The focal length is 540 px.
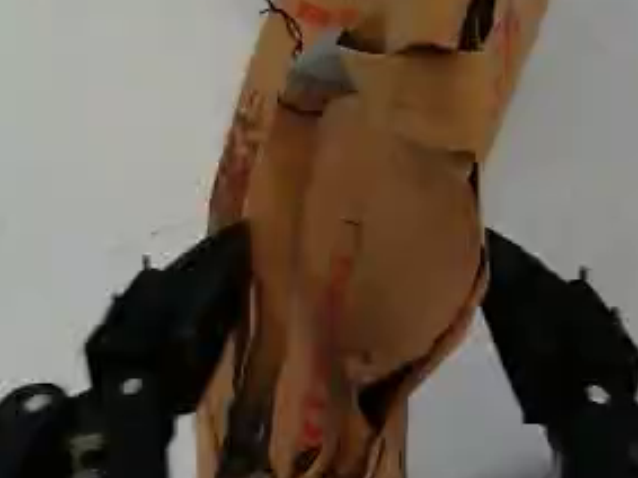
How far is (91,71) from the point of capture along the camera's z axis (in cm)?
39.1

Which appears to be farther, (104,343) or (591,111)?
(591,111)

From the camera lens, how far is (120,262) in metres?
0.449

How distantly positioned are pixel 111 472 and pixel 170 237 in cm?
32.9

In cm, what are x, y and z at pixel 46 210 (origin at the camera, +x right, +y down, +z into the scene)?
(-20.8, -2.4, 43.3)

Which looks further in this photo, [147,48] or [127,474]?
[147,48]

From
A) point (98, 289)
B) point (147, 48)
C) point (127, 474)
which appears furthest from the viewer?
point (98, 289)

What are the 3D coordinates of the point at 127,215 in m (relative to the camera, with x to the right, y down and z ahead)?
(-0.147, -0.021, 0.434)

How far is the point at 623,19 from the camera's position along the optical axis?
1.214ft

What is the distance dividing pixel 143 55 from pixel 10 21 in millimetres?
93

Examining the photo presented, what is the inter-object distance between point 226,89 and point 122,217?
0.130 m

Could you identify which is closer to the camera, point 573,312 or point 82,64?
point 573,312

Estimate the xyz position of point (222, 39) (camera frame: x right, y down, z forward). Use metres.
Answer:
(-0.071, -0.145, 0.380)

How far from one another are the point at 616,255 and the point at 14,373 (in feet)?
1.673

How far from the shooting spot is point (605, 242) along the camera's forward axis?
44.0cm

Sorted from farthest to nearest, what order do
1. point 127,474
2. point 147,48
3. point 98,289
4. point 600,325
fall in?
point 98,289
point 147,48
point 600,325
point 127,474

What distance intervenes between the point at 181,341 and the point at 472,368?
0.378m

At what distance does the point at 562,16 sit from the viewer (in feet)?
1.214

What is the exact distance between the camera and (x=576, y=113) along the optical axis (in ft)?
1.307

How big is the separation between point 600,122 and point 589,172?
4.1 cm

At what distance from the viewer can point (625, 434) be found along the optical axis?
0.119 meters

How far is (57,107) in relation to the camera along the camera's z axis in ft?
1.316

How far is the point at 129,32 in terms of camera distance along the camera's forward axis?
380 mm
